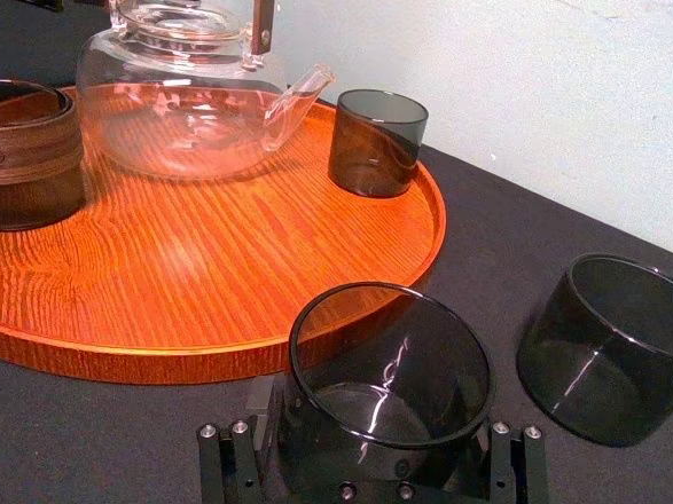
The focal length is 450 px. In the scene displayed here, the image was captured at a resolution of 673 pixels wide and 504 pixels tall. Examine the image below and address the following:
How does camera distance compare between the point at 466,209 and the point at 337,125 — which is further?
the point at 466,209

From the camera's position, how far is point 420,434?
176 mm

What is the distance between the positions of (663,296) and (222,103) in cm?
25.5

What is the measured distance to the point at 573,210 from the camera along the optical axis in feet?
1.232

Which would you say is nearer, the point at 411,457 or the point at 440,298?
the point at 411,457

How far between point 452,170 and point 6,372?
0.349 meters

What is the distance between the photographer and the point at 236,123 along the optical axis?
0.910 ft

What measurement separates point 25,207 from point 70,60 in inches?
13.11

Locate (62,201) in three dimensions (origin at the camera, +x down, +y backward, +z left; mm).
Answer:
(-28, -248, 149)

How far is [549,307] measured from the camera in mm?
200

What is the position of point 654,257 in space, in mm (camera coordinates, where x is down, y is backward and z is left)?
(4, -332, -241)

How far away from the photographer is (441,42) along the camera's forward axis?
411 mm

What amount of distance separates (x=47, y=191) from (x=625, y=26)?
392mm

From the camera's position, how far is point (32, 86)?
0.256 meters

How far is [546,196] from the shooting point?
0.398 m

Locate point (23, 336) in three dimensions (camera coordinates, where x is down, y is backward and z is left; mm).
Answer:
(32, -172, 118)

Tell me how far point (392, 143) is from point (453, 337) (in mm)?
168

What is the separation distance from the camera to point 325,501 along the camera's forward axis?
118mm

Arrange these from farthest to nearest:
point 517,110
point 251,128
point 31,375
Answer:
1. point 517,110
2. point 251,128
3. point 31,375

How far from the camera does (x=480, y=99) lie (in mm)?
405

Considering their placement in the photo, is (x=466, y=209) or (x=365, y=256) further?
(x=466, y=209)

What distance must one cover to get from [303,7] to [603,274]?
431 millimetres

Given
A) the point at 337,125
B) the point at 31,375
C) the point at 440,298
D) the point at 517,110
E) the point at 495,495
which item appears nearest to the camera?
the point at 495,495
